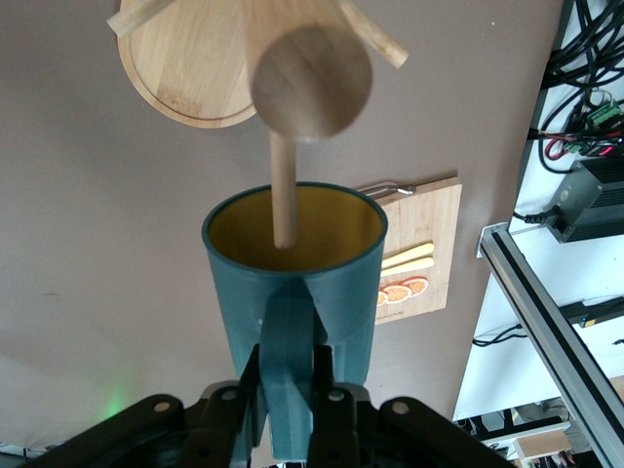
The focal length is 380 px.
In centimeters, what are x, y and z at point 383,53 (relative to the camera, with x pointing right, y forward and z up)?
(3.6, 20.0, 9.8)

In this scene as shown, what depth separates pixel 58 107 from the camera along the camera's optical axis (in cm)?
34.9

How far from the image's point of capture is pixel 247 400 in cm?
11.7

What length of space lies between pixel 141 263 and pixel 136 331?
0.19 m

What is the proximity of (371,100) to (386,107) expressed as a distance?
20 millimetres

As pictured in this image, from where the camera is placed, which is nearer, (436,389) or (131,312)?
(131,312)

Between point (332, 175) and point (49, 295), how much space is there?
0.45 metres

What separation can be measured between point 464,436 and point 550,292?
0.86 m

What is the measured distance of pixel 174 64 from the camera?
1.077 feet

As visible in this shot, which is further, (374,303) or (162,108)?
(162,108)

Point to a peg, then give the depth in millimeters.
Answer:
(284,189), 163 millimeters

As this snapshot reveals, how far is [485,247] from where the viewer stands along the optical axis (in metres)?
0.59

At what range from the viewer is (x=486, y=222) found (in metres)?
0.58

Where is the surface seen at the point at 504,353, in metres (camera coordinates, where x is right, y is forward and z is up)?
(0.518, 1.027, -0.315)

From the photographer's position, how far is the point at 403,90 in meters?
0.39

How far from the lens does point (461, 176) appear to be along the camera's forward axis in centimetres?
49.8

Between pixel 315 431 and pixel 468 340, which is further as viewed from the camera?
pixel 468 340

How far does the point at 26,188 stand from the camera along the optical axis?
40.7 cm
